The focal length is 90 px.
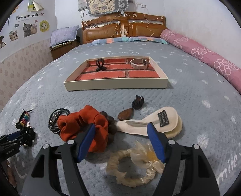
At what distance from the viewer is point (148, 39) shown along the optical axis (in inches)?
49.25

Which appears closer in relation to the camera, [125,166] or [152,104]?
[125,166]

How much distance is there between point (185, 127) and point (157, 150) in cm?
12.9

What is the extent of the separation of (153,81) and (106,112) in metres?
0.152

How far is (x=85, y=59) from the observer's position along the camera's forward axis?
58.3 cm

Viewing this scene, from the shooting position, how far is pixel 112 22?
141.5 cm

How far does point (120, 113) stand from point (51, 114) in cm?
17.2

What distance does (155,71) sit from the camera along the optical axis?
348 mm

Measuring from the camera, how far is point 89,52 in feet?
2.563

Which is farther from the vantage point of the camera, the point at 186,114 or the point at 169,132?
the point at 186,114

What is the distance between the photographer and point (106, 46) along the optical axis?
984 millimetres

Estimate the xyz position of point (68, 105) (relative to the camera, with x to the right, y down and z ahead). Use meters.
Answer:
(-0.148, 0.017, 0.230)

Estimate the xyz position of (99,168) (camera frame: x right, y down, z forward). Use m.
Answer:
(-0.032, 0.107, 0.111)

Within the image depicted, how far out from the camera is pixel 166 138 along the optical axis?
7.8cm

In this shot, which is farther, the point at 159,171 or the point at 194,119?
the point at 194,119

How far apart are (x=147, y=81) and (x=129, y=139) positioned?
0.165 metres

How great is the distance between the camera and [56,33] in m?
1.249
